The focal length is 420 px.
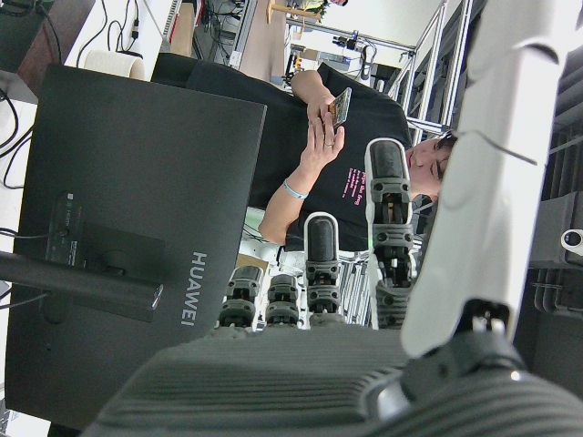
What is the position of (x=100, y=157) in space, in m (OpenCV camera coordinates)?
(-0.264, -0.088, 0.580)

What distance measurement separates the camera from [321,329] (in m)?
0.100

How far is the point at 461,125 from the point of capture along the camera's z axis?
82 mm

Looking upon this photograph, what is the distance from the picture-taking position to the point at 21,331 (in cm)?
61.9

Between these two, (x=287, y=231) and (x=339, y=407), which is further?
(x=287, y=231)

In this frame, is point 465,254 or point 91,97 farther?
point 91,97

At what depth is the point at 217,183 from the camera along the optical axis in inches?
22.54

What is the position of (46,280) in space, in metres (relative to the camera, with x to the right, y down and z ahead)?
(-0.297, 0.072, 0.509)

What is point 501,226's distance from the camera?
7.2cm

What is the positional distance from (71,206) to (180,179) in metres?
0.162

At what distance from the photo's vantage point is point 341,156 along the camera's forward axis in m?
1.166

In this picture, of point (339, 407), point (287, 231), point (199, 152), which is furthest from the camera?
point (287, 231)

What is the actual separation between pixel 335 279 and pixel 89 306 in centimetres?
48.9

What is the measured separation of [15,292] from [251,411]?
0.674 meters

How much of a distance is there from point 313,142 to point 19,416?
867mm

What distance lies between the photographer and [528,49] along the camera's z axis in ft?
0.244

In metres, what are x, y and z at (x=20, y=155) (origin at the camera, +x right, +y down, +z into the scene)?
(-0.461, -0.112, 0.713)

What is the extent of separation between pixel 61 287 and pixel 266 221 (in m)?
0.662

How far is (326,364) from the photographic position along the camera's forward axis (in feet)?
0.271

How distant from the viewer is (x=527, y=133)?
0.242 ft

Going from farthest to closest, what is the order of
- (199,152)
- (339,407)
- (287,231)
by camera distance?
(287,231), (199,152), (339,407)

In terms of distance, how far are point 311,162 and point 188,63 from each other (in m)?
0.486

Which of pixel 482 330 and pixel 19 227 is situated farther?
pixel 19 227
